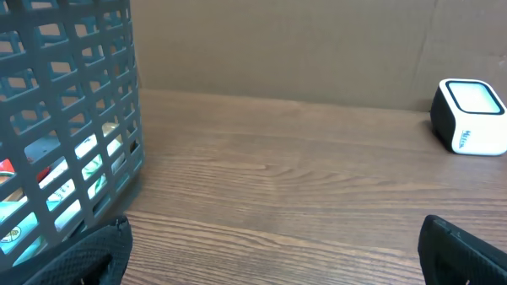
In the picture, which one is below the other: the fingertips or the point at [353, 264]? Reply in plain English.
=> The point at [353, 264] appears below the fingertips in the picture.
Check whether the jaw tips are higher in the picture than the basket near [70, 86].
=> No.
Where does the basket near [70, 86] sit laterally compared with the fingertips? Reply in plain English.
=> Centering the tool tip on the basket near [70, 86] calls for a sideways translation of 0.150 meters to the left.
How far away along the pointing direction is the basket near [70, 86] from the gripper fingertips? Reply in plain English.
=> Ignoring sideways offset, the basket near [70, 86] is ahead of the fingertips along the gripper's axis by 0.127 meters.
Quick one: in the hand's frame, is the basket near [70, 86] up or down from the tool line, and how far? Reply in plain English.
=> For the arm to point straight at the basket near [70, 86], its up/down shift in the gripper's own frame is 0.015 meters up.
